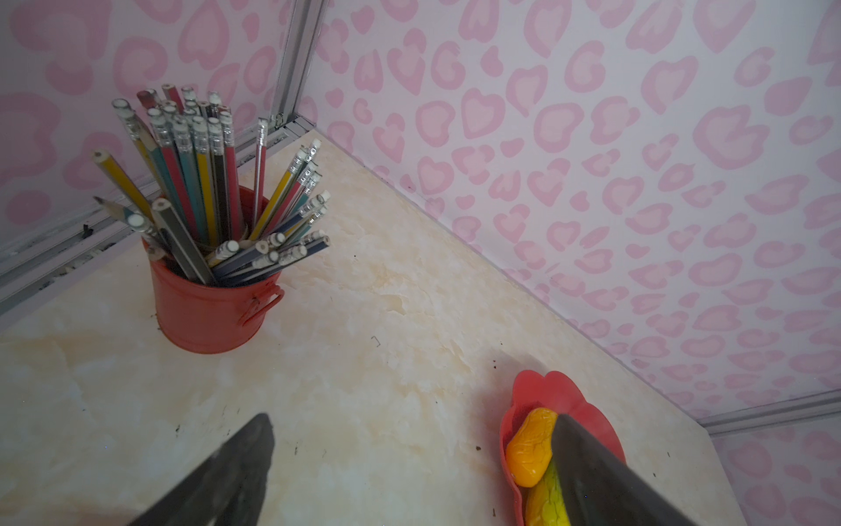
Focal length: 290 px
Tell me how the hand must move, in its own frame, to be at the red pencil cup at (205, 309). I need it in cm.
left 14.6, down 3.6 and forward 11.6

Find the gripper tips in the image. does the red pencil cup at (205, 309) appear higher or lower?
higher

